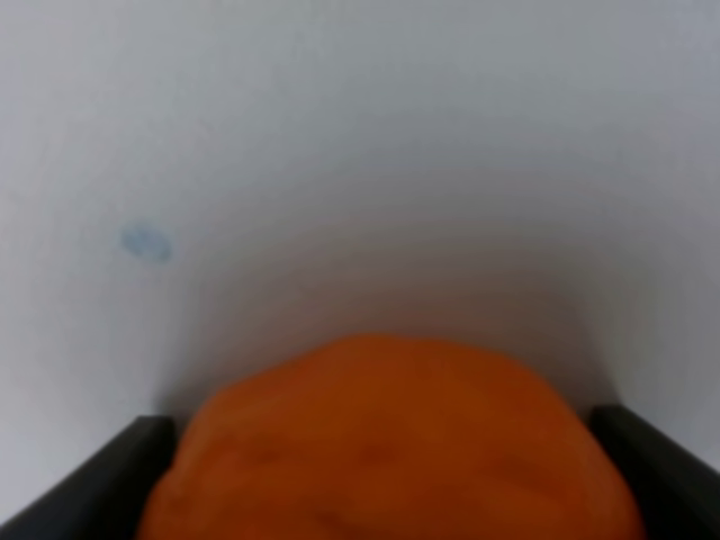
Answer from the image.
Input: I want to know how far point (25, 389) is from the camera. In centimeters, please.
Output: About 12.7 cm.
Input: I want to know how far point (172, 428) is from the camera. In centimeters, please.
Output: About 12.6 cm.
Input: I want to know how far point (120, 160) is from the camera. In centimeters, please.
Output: About 11.0 cm.
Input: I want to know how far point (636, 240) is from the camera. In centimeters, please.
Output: About 11.3 cm.
